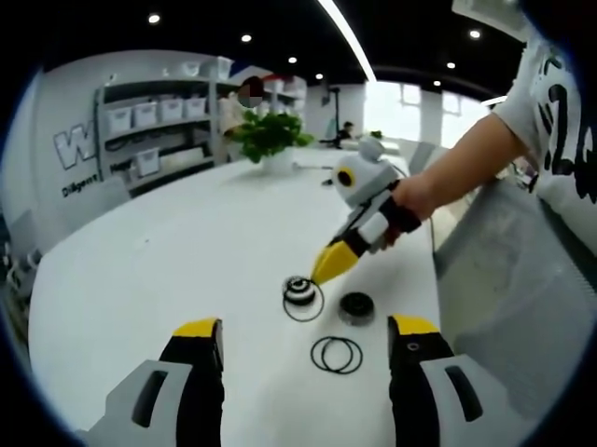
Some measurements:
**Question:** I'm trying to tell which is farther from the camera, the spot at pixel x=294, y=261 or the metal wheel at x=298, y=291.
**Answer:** The spot at pixel x=294, y=261

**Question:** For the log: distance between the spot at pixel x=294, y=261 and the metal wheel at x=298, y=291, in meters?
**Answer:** 0.087 m

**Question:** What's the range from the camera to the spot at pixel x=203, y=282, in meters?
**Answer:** 0.271 m

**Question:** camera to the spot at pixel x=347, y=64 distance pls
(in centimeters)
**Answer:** 347.5 cm

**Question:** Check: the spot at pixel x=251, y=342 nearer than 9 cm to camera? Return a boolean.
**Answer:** False

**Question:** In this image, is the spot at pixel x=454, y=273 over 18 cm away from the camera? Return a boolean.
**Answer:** True

